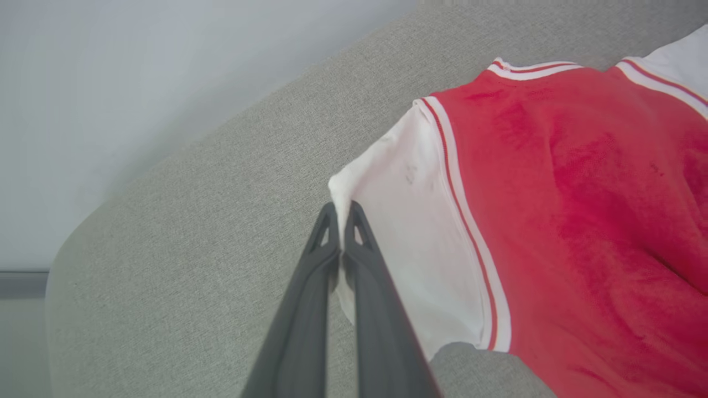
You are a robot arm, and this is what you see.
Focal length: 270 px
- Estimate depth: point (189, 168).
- 28.8 cm
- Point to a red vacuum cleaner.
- I don't see any red vacuum cleaner in this image.
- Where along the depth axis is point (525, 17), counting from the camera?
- 25.0 cm
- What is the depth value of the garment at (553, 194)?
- 17.4 cm
